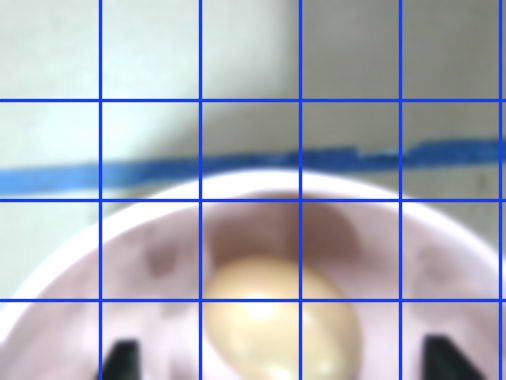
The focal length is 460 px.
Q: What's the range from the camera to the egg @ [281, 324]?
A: around 5.8 inches
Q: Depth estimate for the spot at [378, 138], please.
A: around 6.6 inches
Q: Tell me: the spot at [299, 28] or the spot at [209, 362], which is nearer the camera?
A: the spot at [299, 28]
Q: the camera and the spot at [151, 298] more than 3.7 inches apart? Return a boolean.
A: true
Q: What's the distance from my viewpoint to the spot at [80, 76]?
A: around 6.2 inches
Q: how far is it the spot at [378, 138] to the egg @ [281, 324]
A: around 2.9 inches
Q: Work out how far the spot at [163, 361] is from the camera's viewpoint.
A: around 7.0 inches
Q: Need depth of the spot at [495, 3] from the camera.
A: around 6.2 inches
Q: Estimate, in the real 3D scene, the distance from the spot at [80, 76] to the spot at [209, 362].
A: around 4.6 inches
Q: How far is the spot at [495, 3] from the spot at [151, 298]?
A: around 6.2 inches
